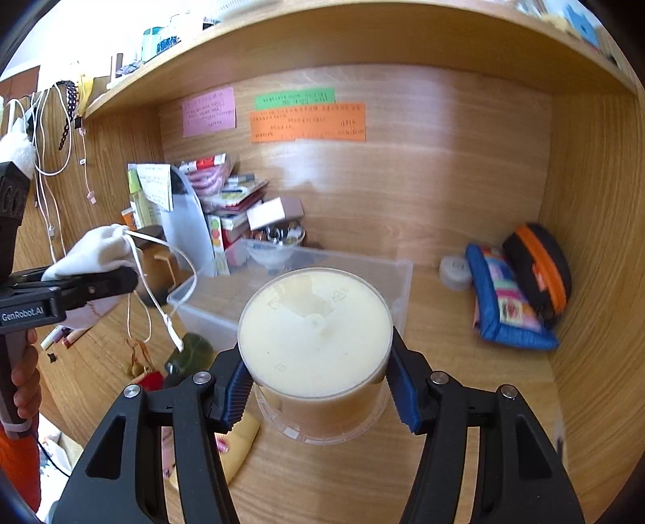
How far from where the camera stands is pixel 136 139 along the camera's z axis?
38.8 cm

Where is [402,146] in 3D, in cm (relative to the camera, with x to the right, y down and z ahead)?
(13.1, -18.9, 34.0)

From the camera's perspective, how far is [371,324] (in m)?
0.081

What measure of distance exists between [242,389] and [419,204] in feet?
1.263

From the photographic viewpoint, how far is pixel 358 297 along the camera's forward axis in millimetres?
89

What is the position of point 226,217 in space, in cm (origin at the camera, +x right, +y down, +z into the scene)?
(-15.5, -8.5, 39.5)

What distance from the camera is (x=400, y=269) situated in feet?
0.985

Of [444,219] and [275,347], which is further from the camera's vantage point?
[444,219]

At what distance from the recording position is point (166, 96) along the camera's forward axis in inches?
13.27

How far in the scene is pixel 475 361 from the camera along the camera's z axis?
24.7 cm

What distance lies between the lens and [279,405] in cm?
7.7

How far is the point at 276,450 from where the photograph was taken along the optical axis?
0.592 ft

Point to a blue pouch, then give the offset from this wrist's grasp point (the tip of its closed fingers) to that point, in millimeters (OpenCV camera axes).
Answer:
(504, 306), offset (223, 10, 107)

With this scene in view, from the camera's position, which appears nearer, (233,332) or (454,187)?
(233,332)

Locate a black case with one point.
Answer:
(538, 265)

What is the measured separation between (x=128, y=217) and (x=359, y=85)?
507mm

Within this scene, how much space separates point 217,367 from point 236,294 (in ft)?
1.029

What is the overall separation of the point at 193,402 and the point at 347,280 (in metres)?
0.070

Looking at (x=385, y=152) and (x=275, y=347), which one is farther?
(x=385, y=152)
